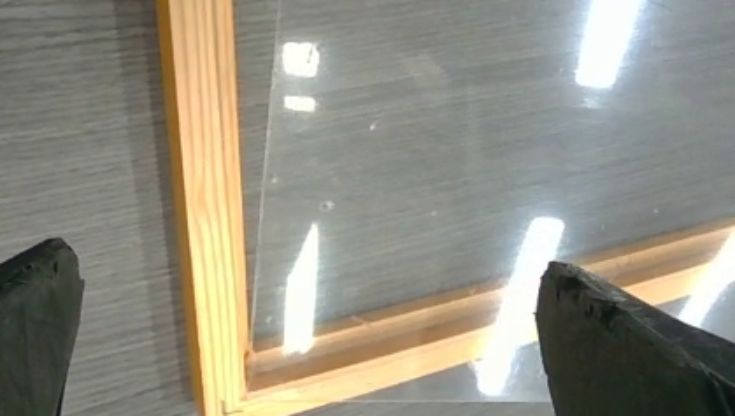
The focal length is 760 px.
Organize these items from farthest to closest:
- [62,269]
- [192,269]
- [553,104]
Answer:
[553,104], [192,269], [62,269]

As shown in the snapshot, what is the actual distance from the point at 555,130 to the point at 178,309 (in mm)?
156

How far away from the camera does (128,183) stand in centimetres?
22.5

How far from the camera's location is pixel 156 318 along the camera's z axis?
249 mm

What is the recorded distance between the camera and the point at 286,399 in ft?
0.872

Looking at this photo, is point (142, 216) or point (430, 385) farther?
point (430, 385)

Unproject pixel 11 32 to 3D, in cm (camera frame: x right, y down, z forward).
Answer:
(-9.4, -4.6, 19.3)

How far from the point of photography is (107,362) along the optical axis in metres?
0.247

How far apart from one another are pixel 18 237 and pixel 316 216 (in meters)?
0.096

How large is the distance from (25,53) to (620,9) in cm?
20.8

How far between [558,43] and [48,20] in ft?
0.577

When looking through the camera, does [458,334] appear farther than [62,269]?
Yes

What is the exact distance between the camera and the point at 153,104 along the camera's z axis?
21.8 centimetres

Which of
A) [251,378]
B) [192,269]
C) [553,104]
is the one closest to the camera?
[192,269]

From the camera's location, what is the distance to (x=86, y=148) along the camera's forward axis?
0.705 feet

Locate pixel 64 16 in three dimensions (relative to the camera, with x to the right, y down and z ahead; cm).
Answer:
(-8.2, -5.1, 19.7)

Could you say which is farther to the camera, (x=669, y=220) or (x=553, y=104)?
(x=669, y=220)

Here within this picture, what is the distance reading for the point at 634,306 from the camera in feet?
0.380

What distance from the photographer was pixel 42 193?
0.215 m

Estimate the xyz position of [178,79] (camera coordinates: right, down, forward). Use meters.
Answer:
(-0.052, -0.035, 0.204)

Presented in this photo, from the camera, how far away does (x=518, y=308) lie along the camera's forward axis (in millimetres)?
324
